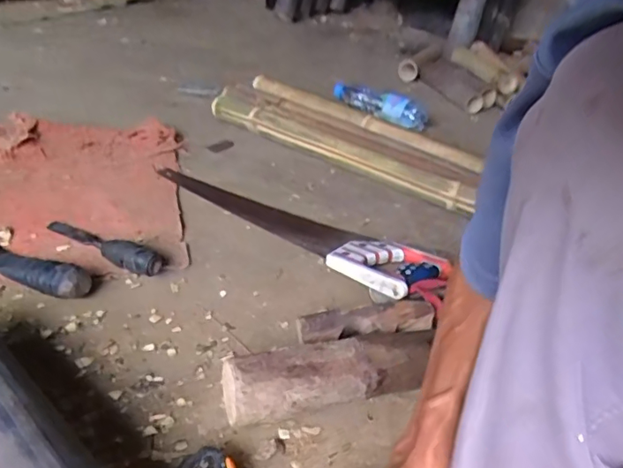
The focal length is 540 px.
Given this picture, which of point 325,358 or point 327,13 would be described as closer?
point 325,358

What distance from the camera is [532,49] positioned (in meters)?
1.35

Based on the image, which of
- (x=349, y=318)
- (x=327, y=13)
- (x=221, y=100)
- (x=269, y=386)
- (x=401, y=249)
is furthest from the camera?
(x=327, y=13)

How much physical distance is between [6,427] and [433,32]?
141.1 centimetres

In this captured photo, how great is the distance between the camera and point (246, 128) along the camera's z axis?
105.4cm

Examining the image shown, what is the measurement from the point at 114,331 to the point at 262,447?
23.2 centimetres

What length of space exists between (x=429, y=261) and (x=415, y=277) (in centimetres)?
4.7

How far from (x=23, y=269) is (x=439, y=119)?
88.3 centimetres

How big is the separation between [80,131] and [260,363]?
0.66m

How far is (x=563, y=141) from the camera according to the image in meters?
0.20

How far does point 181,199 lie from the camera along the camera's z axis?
85.8cm

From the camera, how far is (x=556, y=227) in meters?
0.21

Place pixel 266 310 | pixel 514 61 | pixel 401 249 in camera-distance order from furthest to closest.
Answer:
pixel 514 61
pixel 401 249
pixel 266 310

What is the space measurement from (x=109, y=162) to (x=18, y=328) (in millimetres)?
387

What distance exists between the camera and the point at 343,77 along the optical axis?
1.42 meters

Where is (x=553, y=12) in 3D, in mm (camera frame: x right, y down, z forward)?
(658, -601, 1475)

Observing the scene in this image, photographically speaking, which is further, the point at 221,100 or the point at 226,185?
the point at 221,100

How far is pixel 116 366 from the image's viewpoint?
1.969 ft

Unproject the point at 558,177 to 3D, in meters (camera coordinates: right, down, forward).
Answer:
(0.092, -0.021, 0.202)

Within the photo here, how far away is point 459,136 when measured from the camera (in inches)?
46.47

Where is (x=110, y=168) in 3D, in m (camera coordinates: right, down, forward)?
(-0.342, -0.112, 0.925)

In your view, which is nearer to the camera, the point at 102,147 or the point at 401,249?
the point at 401,249

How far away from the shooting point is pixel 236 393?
516 millimetres
